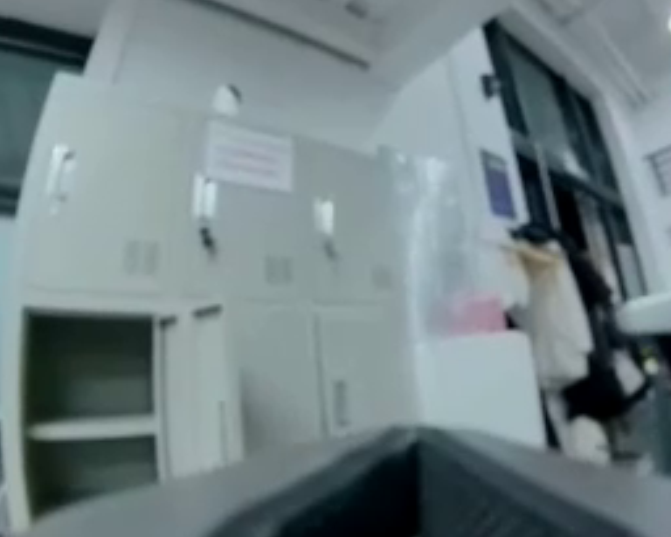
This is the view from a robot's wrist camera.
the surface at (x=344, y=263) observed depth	38.9 inches
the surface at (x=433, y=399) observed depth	39.6 inches
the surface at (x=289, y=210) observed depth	37.1 inches
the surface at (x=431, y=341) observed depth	40.6 inches
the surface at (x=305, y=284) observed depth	36.2 inches
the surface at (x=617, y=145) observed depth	181.8 inches
